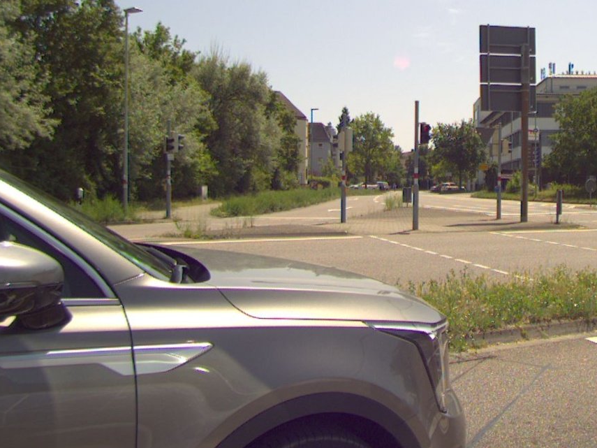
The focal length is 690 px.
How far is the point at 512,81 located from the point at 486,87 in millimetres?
1036

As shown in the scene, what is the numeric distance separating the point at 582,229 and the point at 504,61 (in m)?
7.81

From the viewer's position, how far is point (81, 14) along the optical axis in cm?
2608

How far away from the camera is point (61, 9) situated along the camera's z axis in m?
26.7

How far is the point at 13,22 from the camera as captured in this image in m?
25.6

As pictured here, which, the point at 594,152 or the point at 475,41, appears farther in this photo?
the point at 594,152

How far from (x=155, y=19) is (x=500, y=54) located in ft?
64.7

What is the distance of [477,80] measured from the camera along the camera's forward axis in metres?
23.6

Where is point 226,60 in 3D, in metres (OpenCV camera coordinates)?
(-4.42, -10.01, 43.75)

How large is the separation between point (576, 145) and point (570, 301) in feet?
175

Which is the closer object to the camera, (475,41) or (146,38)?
(475,41)

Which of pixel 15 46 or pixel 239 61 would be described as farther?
pixel 239 61

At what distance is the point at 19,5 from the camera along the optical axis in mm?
24868

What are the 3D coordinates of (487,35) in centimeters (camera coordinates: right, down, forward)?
(675, -646, 2355)

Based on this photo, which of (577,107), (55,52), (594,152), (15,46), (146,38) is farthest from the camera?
(577,107)

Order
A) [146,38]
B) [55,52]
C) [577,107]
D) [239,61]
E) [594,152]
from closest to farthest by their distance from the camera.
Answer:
[55,52] → [146,38] → [239,61] → [594,152] → [577,107]

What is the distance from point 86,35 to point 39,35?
215cm

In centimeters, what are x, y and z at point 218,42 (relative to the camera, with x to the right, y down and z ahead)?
(-511, -1144, 4502)

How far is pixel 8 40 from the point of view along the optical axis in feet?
73.1

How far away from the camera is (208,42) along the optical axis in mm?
45165

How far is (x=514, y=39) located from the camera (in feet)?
77.5

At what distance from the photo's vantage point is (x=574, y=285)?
7.40m

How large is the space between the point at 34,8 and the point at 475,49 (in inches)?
664
